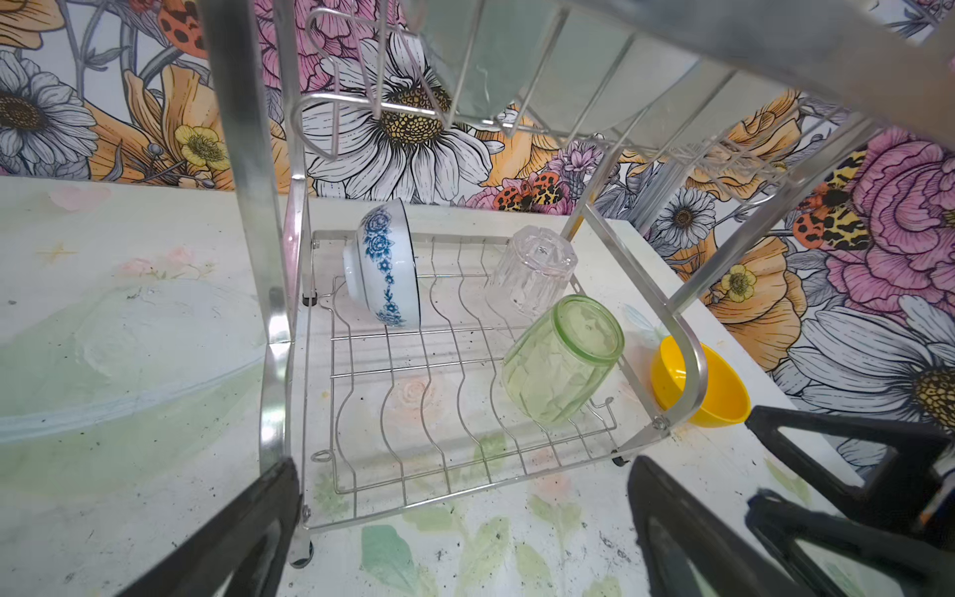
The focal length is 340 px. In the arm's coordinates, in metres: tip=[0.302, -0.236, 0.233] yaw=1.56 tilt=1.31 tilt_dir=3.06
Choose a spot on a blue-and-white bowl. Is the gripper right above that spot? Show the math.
Blue-and-white bowl: pixel (379, 255)
Spot straight below the gripper: below the image
Offset right in the image ~ -0.046 m
Offset up in the image ~ 0.180 m
Image right, in the arm's axes = (cos(yaw), sin(yaw)) = (cos(1.56), sin(1.56)) = (0.011, 1.000)
Image up, in the arm's axes = (-sin(yaw), cos(yaw)) = (-1.000, 0.011)
Move = offset right * image right + offset up * image up = -0.046 * (0.011, 1.000) + 0.180 * (-1.000, 0.011) = (-0.181, -0.044) m
New position = tip + move = (0.302, -0.236) + (-0.181, -0.044) = (0.121, -0.280) m
Length of the move = sqrt((-0.181)**2 + (-0.044)**2) = 0.186 m
Lined up (within 0.02 m)? 0.186 >= 0.02, so no
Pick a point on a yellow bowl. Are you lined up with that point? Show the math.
Yellow bowl: pixel (727, 407)
Spot straight below the gripper: below the image
Offset right in the image ~ 0.380 m
Offset up in the image ~ 0.169 m
Image right, in the arm's axes = (cos(yaw), sin(yaw)) = (cos(1.56), sin(1.56)) = (0.011, 1.000)
Image up, in the arm's axes = (-sin(yaw), cos(yaw)) = (-1.000, 0.011)
Move = offset right * image right + offset up * image up = 0.380 * (0.011, 1.000) + 0.169 * (-1.000, 0.011) = (-0.165, 0.382) m
New position = tip + move = (0.302, -0.236) + (-0.165, 0.382) = (0.137, 0.146) m
Length of the move = sqrt((-0.165)**2 + 0.382**2) = 0.416 m
Lined up (within 0.02 m)? 0.416 >= 0.02, so no
